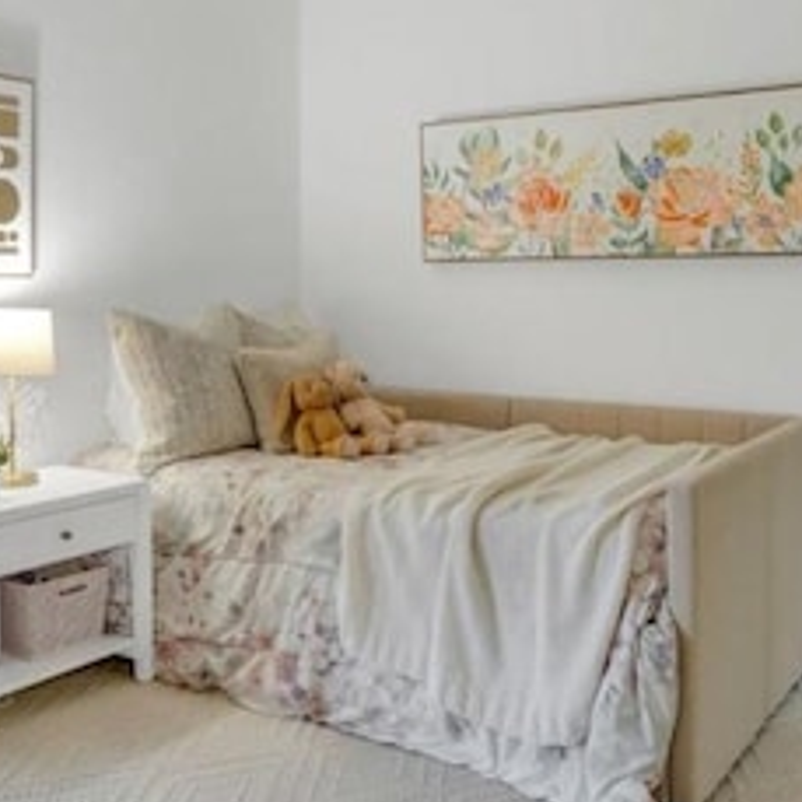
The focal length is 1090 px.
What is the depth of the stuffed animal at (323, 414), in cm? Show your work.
Edge pixels: (319, 372), (319, 457)
Actual span ≈ 26.8 cm
Span in the image = 457 − 372 = 85 px
Distance from the camera = focal length × actual span ÷ span in the image = 1090 × 26.8 ÷ 85 = 343.7 cm
